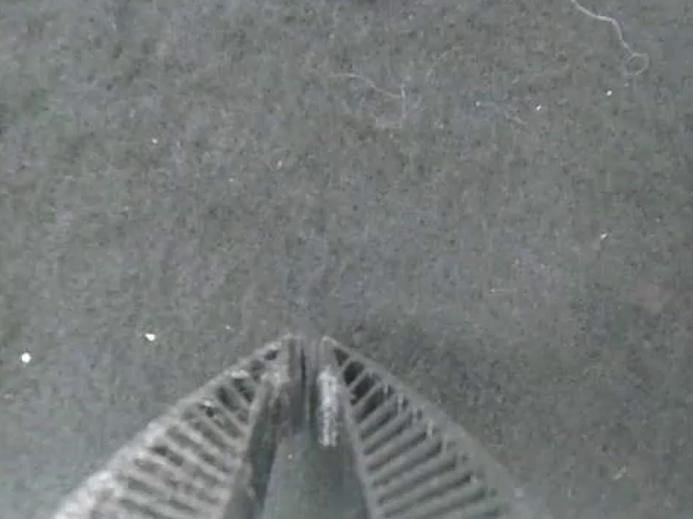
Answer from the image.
(1) What's the depth to point (471, 92)?
a. 16.0 centimeters b. 31.4 centimeters
Solution: a.
(2) I want to know how far point (70, 196) is from the camera.
a. 10.2 centimeters b. 15.5 centimeters c. 23.6 centimeters
Solution: b.
(3) quick q: point (294, 210) under 8 centimeters from the cam?
a. Yes b. No
Solution: b.
(4) what depth is point (664, 462) at
a. 9.2 centimeters b. 15.1 centimeters
Solution: b.
